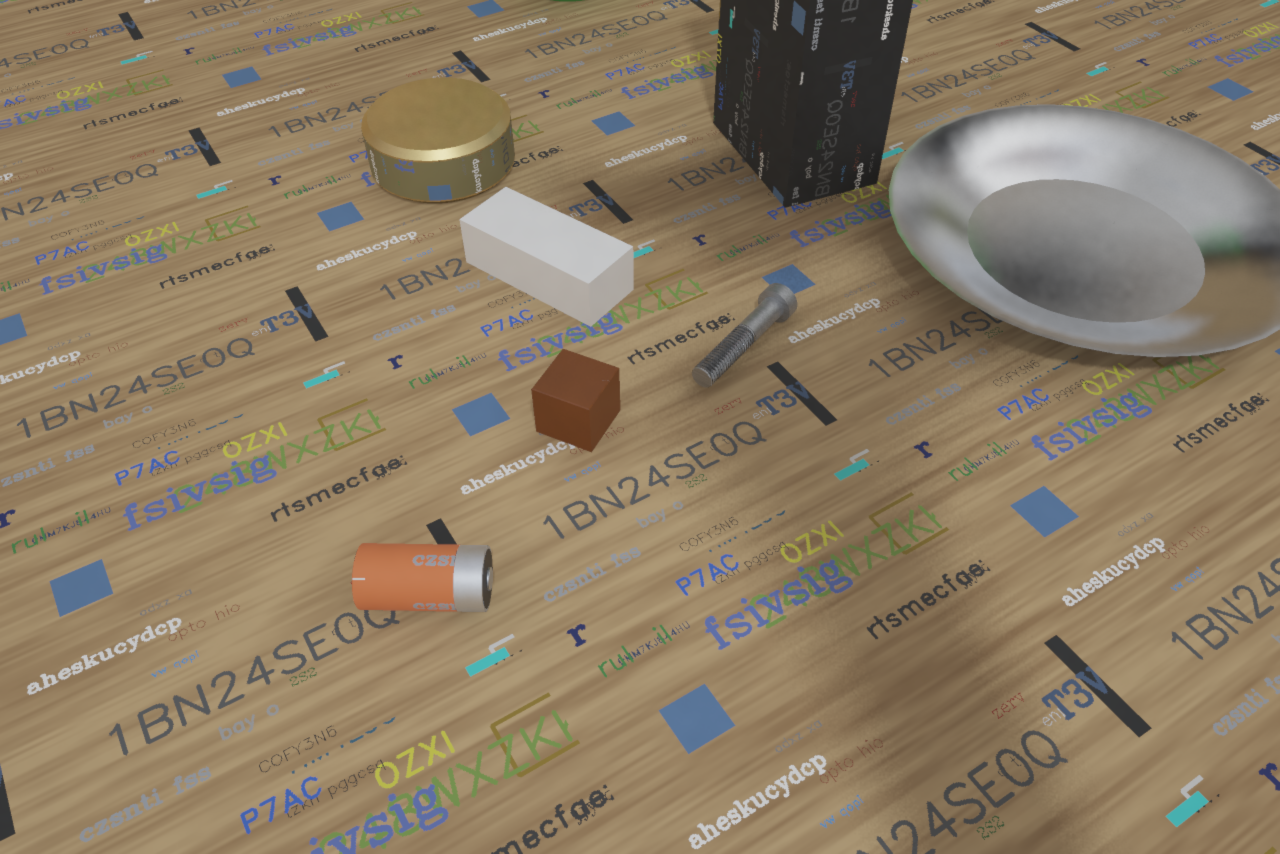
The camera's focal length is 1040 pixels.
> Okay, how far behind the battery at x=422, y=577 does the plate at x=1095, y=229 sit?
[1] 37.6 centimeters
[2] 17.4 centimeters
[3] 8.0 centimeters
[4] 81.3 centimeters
[2] 17.4 centimeters
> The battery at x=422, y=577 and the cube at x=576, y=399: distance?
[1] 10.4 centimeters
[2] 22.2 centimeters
[1] 10.4 centimeters
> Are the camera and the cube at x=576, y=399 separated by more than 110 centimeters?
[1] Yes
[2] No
[2] No
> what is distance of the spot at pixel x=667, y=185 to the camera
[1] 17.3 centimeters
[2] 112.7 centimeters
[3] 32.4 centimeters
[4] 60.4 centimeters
[4] 60.4 centimeters
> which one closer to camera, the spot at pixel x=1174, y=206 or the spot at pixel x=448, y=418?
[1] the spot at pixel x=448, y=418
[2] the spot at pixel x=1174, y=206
[1] the spot at pixel x=448, y=418
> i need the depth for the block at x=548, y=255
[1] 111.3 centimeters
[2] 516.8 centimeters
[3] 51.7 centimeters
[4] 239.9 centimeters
[3] 51.7 centimeters
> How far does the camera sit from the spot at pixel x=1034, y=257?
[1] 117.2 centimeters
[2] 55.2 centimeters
[2] 55.2 centimeters
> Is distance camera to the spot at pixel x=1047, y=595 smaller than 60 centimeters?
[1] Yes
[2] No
[1] Yes
